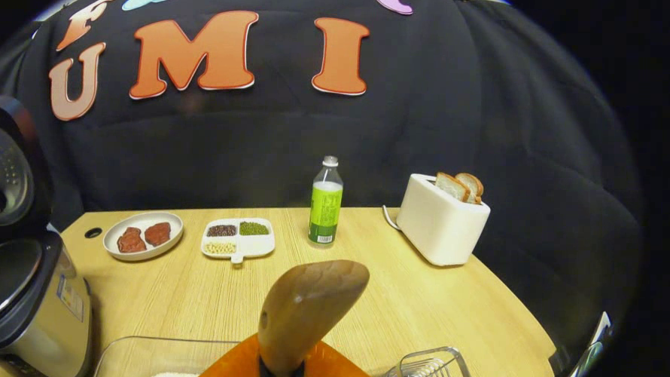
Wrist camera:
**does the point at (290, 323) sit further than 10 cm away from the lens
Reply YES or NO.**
NO

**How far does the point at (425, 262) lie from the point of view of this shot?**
Roughly 49.8 cm

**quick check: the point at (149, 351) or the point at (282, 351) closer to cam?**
The point at (282, 351)

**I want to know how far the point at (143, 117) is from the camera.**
Roughly 50.6 cm

